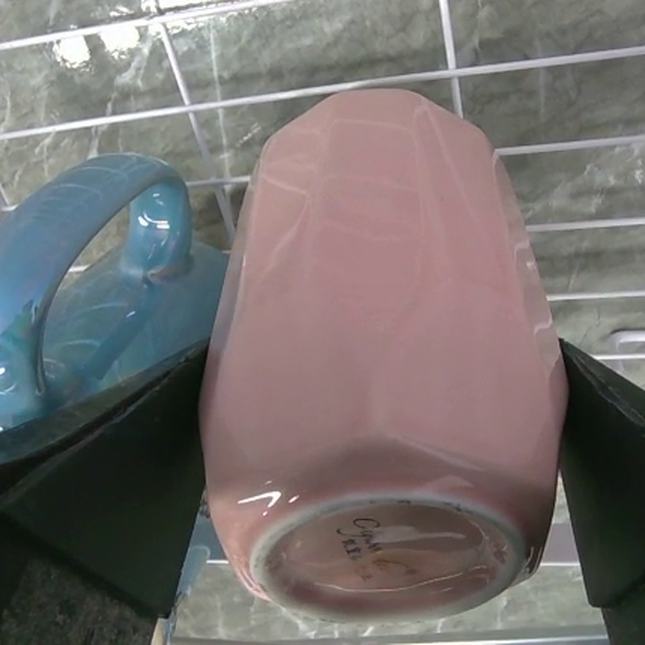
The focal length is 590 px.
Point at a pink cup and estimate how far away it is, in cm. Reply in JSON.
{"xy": [385, 396], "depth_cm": 10.1}
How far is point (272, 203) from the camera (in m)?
0.14
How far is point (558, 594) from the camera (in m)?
0.36
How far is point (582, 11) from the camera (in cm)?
20.0
